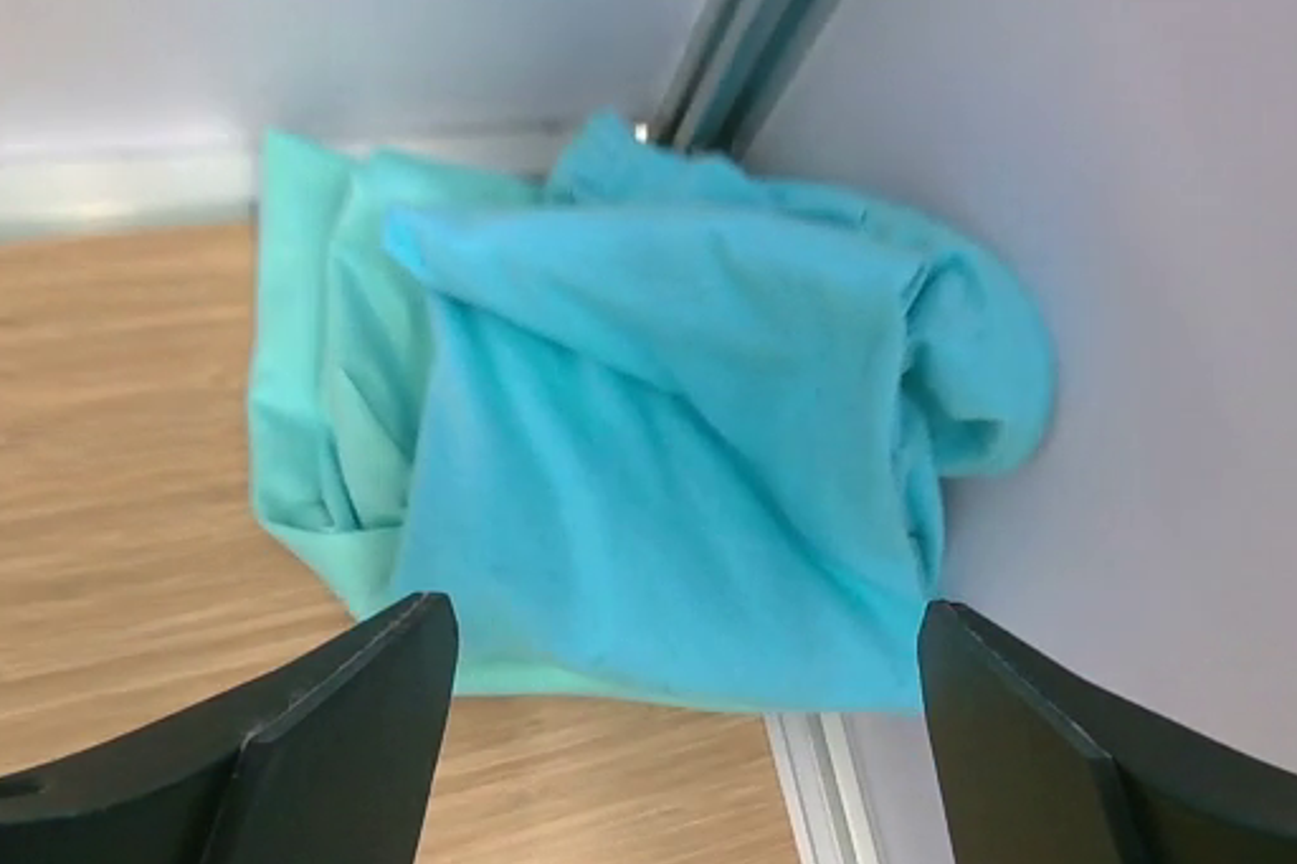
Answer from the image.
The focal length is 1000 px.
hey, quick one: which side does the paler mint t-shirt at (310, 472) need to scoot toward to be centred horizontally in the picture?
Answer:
right
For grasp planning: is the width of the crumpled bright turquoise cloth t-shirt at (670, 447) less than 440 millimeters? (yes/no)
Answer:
yes
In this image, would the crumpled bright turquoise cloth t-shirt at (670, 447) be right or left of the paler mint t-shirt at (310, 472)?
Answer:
right
